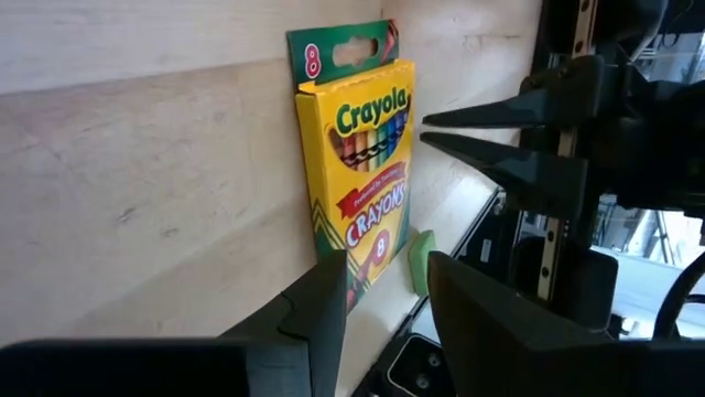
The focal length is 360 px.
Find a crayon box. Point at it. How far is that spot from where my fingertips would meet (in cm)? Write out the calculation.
Where the fingertips would meet: pixel (388, 264), depth ≈ 11.0 cm
Crayon box: pixel (354, 97), depth ≈ 12.3 cm
Forward = object depth - fingertip depth = 12.3 - 11.0 = 1.3 cm
Right of the fingertips ≈ -1.1 cm
Down from the fingertips ≈ -5.5 cm
Total distance = √(forward² + right² + down²) = √(1.3² + (-1.1)² + (-5.5)²) = 5.8 cm
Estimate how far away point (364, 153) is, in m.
0.136
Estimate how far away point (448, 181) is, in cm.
26.3
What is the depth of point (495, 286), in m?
0.080
